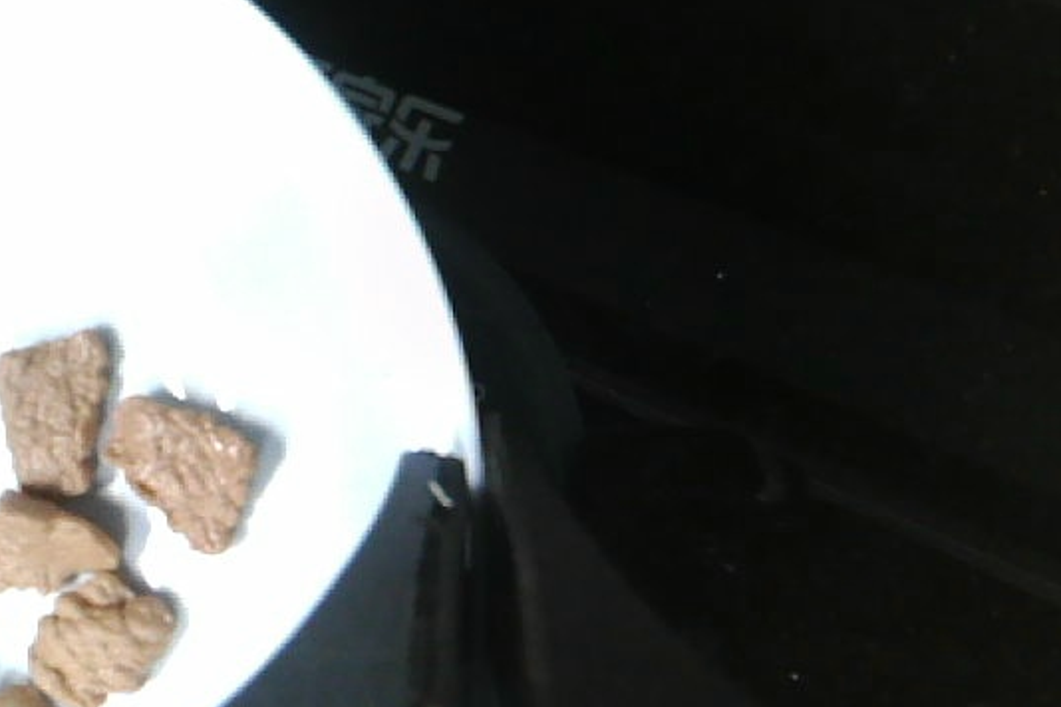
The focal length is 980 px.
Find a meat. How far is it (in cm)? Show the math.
Location: (50, 386)
Edge pixels: (45, 344), (83, 492)
Apparent span = sqrt((83 - 45)**2 + (492 - 344)**2) = 153 px
Real span ~ 2.4 cm
Distance from the camera = focal length * real span / apparent span = 980 * 2.4 / 153 = 15.4 cm
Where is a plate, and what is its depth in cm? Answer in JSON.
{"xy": [76, 140], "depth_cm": 15.1}
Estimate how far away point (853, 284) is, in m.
0.17
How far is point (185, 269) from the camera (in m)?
0.15
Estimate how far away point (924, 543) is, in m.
0.16
